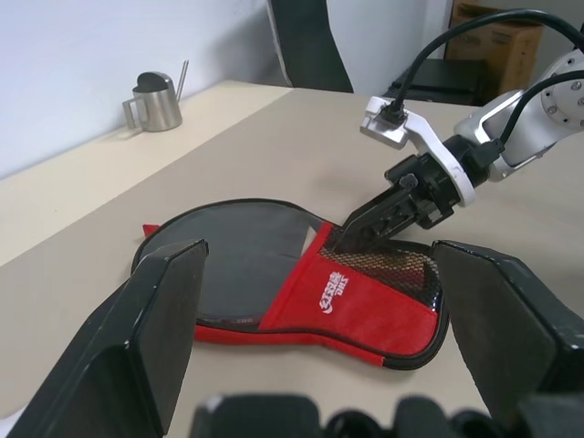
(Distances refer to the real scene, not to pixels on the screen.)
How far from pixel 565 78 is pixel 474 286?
0.246 metres

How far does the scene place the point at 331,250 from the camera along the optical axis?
0.332 m

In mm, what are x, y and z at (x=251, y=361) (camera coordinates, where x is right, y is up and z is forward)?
(-31, -106, 271)

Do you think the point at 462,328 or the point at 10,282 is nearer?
the point at 462,328

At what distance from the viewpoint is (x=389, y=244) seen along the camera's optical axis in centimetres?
33.1

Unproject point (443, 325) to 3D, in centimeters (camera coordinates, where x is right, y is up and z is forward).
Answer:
(11.0, -7.6, 26.3)

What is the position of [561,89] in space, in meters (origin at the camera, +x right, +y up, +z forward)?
(0.199, 0.099, 0.262)

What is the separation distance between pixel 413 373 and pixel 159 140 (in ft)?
1.910

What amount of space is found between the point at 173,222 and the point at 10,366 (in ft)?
0.612

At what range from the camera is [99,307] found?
65 mm

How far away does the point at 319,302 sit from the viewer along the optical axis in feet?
0.940

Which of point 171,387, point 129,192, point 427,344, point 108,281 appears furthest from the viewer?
point 129,192

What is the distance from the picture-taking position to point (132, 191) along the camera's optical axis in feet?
1.675

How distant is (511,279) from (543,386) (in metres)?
0.019

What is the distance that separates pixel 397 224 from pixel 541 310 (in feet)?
0.821

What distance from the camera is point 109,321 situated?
6.2 centimetres

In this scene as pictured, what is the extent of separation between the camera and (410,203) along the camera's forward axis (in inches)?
11.72

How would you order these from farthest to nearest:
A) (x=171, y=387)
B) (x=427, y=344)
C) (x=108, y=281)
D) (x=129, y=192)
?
(x=129, y=192), (x=108, y=281), (x=427, y=344), (x=171, y=387)

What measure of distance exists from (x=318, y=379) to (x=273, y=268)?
0.107 m

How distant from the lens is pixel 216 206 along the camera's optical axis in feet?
1.352

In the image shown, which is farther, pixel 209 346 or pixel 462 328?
pixel 209 346

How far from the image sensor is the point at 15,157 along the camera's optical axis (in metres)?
0.592

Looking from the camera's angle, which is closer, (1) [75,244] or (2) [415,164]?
(2) [415,164]
